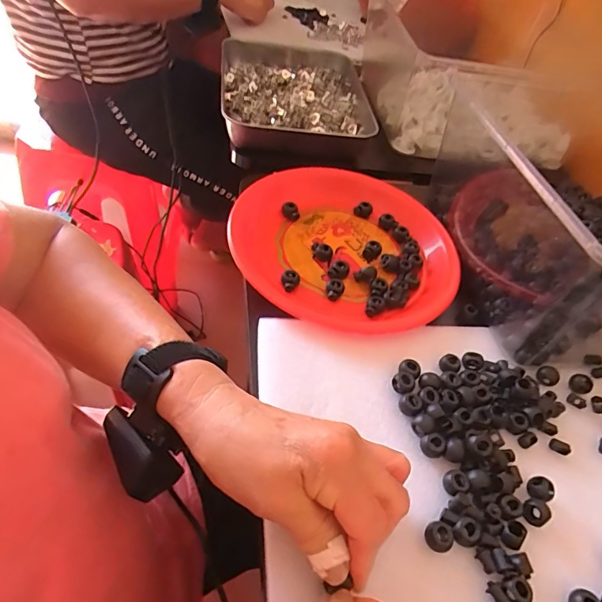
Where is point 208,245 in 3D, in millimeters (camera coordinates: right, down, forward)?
(-285, -171, 1373)

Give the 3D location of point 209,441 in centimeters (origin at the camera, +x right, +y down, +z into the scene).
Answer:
(-5.1, 7.8, 25.0)

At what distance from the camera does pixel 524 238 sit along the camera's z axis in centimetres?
45.7

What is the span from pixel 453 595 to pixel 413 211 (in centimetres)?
36.3

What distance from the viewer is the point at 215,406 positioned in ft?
0.852

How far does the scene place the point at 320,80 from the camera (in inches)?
26.43

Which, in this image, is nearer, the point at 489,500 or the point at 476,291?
the point at 489,500

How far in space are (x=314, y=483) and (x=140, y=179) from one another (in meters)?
0.911

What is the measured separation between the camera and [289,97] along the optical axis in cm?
62.8

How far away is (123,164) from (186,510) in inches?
27.17

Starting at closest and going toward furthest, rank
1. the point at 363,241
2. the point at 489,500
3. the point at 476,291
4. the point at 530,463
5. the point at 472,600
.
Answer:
the point at 472,600 → the point at 489,500 → the point at 530,463 → the point at 476,291 → the point at 363,241

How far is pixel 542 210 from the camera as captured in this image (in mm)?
466

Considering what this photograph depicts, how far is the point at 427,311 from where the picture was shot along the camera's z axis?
413 millimetres

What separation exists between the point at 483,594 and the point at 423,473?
0.076 meters

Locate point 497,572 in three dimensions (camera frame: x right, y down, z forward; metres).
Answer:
(0.122, 0.169, 0.278)

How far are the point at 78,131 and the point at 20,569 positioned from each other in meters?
0.823

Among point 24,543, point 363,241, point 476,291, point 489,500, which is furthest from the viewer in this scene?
point 363,241

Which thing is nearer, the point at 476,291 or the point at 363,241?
the point at 476,291

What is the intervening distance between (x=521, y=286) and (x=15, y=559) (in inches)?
17.10

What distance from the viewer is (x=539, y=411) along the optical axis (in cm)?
35.0

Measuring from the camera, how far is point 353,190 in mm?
512

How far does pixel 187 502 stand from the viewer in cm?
44.2
